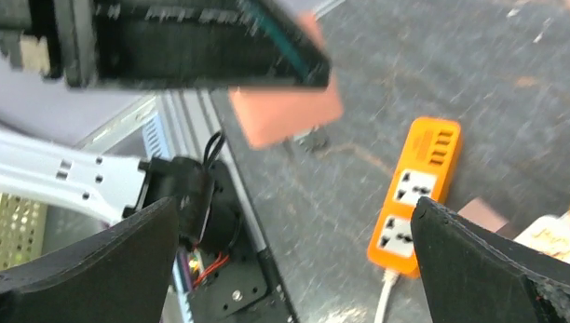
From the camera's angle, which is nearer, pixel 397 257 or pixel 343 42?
pixel 397 257

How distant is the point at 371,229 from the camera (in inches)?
16.72

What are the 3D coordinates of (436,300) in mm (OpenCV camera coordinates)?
(47, 43, 122)

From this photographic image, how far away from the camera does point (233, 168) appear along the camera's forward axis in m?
0.544

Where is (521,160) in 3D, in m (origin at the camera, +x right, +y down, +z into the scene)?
(0.232, -0.001, 0.385)

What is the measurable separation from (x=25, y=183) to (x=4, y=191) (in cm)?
2.1

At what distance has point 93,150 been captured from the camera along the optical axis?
0.689 meters

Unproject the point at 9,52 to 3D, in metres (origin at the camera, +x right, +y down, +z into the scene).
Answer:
(-0.076, -0.030, 0.112)

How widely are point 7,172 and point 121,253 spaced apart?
0.315 m

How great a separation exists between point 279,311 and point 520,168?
0.285m

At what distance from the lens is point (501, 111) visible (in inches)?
16.28

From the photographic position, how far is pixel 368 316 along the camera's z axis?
391mm

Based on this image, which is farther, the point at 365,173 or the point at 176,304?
the point at 176,304

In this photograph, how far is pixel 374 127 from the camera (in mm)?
472

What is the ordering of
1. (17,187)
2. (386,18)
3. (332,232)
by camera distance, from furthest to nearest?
(386,18)
(332,232)
(17,187)

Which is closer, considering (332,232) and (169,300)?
(332,232)

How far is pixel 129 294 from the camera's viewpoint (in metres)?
0.105

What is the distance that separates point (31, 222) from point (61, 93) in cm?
20.8

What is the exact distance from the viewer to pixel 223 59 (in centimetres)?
13.8

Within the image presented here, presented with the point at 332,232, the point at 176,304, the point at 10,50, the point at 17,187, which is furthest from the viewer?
the point at 176,304

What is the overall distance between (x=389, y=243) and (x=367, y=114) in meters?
0.172

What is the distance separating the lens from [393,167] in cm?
44.1

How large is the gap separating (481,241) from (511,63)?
40.7cm
